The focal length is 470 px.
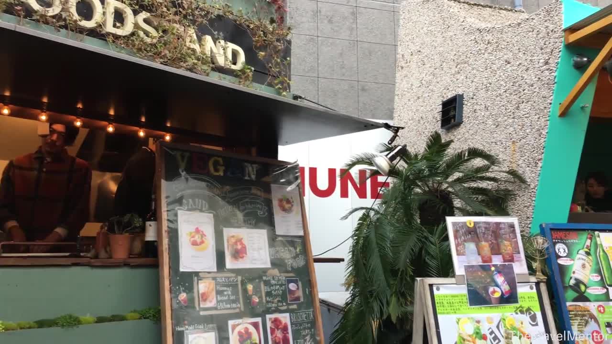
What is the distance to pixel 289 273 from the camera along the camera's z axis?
159 inches

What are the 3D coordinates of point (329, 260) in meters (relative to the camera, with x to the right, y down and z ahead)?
(0.29, 1.08, 5.79)

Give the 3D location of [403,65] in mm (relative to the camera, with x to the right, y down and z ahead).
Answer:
(1636, -1789, 7980)

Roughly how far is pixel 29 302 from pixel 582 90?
474cm

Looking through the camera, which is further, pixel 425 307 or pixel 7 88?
pixel 7 88

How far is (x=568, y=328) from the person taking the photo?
11.8ft

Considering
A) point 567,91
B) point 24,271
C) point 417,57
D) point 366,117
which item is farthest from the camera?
point 366,117

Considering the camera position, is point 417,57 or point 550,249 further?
point 417,57

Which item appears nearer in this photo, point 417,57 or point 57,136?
point 57,136

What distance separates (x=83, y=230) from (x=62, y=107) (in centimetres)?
143

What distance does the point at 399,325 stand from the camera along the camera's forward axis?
14.2ft

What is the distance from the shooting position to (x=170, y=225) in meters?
3.52

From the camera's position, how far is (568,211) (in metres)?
4.67

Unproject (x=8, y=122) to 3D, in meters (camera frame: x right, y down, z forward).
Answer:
(-2.95, -0.49, 4.71)

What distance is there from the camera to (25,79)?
11.7 ft

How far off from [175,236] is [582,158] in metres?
7.08

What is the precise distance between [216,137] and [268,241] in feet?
6.08

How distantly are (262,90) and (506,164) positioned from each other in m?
2.72

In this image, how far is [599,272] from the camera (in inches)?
152

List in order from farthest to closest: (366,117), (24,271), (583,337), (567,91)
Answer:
(366,117)
(567,91)
(583,337)
(24,271)

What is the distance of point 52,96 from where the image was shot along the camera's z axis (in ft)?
13.5

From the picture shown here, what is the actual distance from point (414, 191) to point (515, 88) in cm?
156

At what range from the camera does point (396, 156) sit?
4.84m
